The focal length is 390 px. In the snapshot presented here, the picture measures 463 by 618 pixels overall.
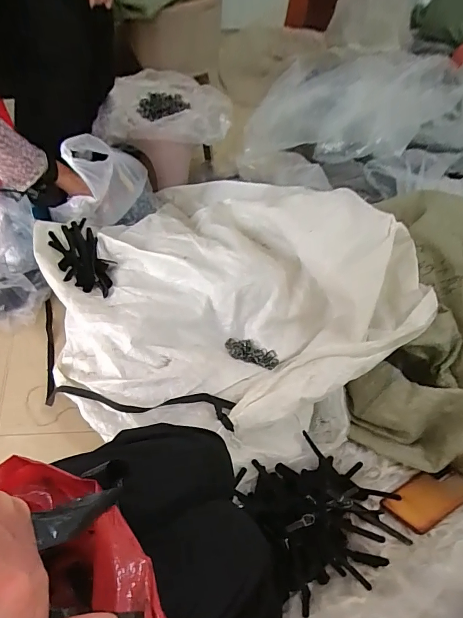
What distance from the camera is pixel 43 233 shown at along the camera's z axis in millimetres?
844

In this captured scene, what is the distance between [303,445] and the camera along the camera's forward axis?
25.91 inches

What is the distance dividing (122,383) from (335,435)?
0.40m

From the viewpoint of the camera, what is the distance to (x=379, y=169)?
1170 millimetres

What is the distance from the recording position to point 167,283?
806mm

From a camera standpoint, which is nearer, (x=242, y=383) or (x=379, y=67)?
(x=242, y=383)

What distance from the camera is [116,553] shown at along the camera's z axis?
0.752 feet

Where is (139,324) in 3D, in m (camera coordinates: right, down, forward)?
(-0.171, 0.040, 0.711)

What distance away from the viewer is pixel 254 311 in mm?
786

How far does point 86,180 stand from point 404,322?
0.68 metres

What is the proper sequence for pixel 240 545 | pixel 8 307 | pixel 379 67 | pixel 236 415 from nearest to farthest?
pixel 240 545
pixel 236 415
pixel 8 307
pixel 379 67

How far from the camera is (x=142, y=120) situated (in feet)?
3.71

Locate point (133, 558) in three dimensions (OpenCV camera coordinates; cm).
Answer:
(-6.8, 17.4, 23.2)

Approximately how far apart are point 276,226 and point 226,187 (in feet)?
1.07

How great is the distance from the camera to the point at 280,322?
0.80m

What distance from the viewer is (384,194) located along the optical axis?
46.52 inches

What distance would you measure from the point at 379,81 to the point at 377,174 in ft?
0.89

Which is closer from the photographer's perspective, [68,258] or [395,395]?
[395,395]

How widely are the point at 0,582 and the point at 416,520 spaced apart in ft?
2.03

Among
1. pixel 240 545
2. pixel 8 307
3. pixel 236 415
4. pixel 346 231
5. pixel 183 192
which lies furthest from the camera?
pixel 183 192

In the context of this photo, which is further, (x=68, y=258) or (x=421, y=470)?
(x=68, y=258)

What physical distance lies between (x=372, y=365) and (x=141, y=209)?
0.70 m

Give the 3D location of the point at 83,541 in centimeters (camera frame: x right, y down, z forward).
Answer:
(-13.8, 21.6, 30.9)
